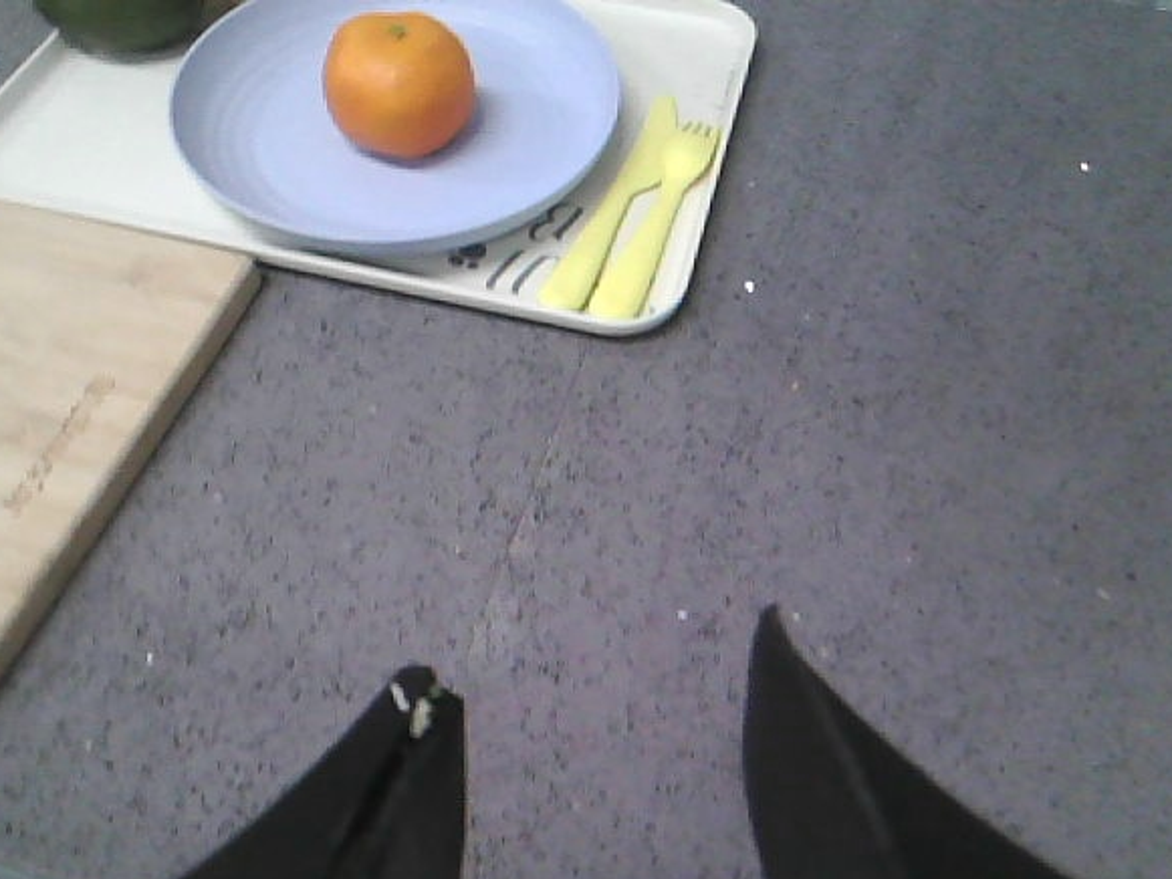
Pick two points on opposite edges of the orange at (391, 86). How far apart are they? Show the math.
Physical span: about 7.1 cm
Endpoints: (325, 86), (475, 86)
Apparent span = 475 - 325 = 150 px
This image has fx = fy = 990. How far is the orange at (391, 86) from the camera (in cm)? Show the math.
Depth = focal length * physical span / apparent span = 990 * 7.1 / 150 = 46.9 cm
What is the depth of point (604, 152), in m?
0.482
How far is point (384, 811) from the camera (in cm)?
8.3
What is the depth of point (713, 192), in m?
0.501
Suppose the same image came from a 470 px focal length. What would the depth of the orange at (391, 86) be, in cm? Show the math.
Depth = focal length * physical span / apparent span = 470 * 7.1 / 150 = 22.2 cm
